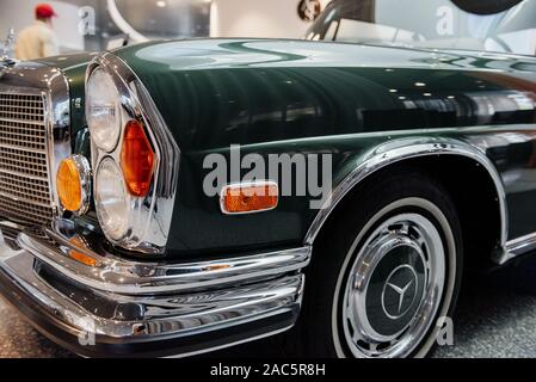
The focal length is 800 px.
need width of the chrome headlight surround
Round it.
0.2 metres
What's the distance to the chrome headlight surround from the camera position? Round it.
1.7 metres
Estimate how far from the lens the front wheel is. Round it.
2.1 metres
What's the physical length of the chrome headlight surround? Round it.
0.4 metres
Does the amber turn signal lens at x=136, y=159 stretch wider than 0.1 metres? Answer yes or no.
no
